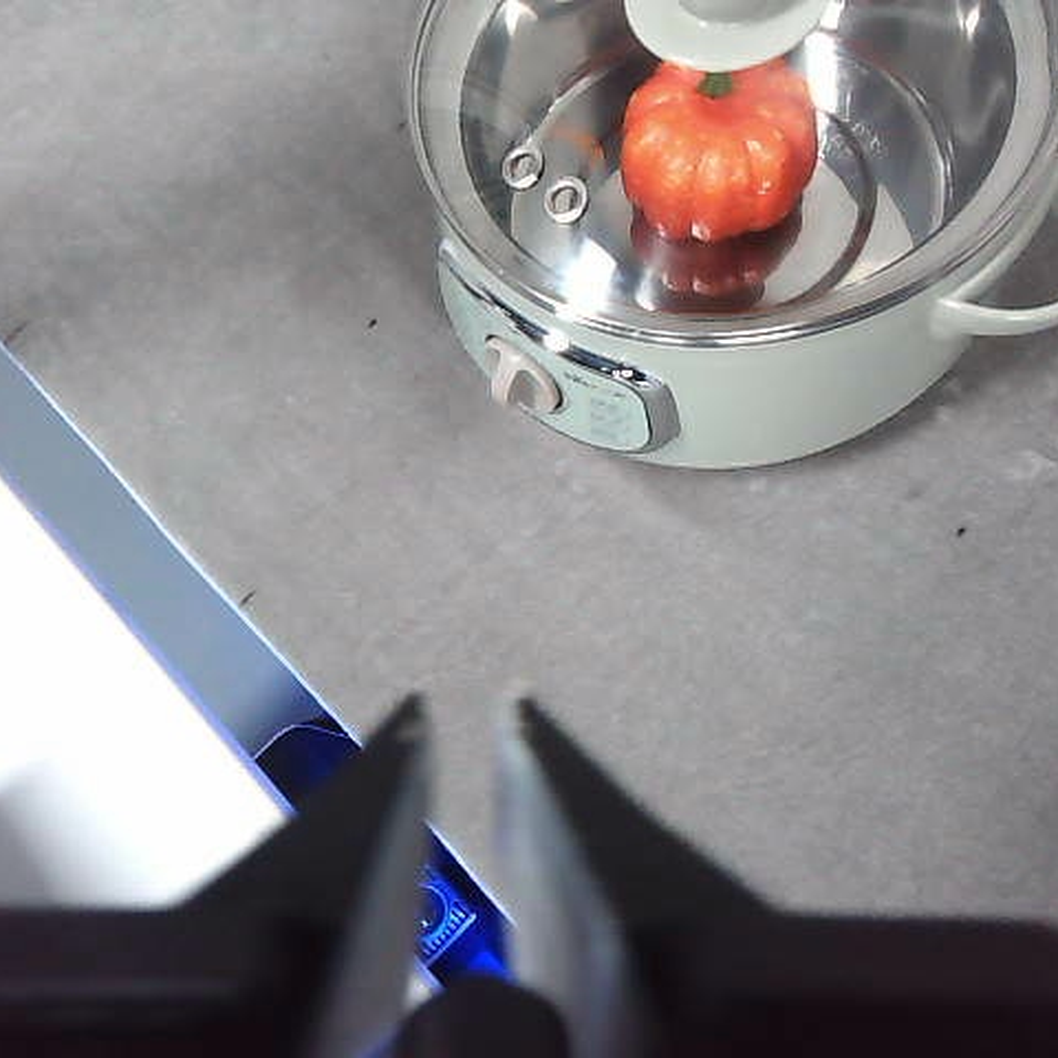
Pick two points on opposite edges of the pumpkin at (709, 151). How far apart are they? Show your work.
Real size ≈ 7.8 cm
Edges: (621, 155), (815, 148)
Apparent size = sqrt((815 - 621)^2 + (155 - 148)^2) = 194 px
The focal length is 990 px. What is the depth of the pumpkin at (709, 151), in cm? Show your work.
Distance from the camera = focal length * real size / apparent size = 990 * 7.8 / 194 = 39.8 cm
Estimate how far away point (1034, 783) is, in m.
0.398
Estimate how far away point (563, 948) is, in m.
0.092
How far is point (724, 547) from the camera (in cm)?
45.4
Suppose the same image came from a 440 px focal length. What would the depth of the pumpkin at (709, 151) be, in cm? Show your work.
Distance from the camera = focal length * real size / apparent size = 440 * 7.8 / 194 = 17.7 cm
